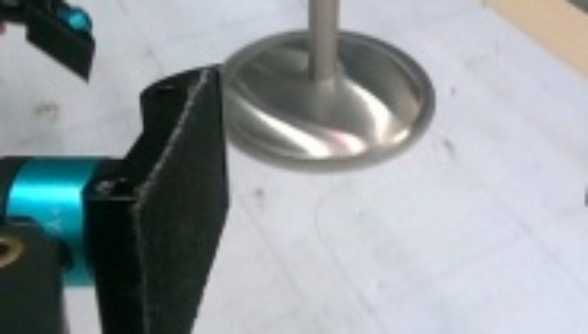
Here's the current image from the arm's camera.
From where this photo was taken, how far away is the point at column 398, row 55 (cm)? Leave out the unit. 47.9
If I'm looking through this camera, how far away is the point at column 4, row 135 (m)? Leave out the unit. 0.430
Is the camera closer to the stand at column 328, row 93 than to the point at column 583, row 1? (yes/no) Yes
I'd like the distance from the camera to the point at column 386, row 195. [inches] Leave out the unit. 15.3
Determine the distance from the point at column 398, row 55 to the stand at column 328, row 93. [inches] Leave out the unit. 2.8
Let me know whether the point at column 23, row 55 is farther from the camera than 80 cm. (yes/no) No
